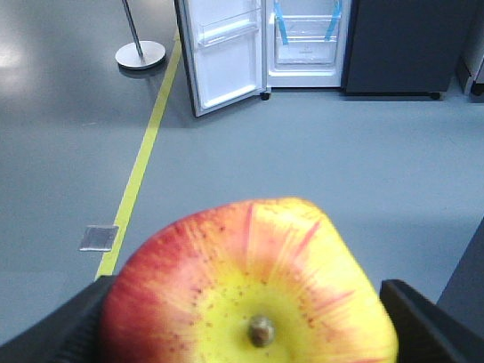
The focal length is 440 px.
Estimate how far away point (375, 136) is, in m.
1.92
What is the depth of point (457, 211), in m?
1.62
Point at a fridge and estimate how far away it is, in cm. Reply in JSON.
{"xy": [247, 48], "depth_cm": 189.5}
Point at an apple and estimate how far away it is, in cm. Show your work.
Position in the image: (243, 319)
Edge pixels: (102, 312), (385, 312)
Apparent span = 385 - 102 = 283 px
Physical span: about 6.3 cm
Distance from the camera = focal length * physical span / apparent span = 440 * 6.3 / 283 = 9.8 cm
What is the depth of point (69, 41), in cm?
264.0
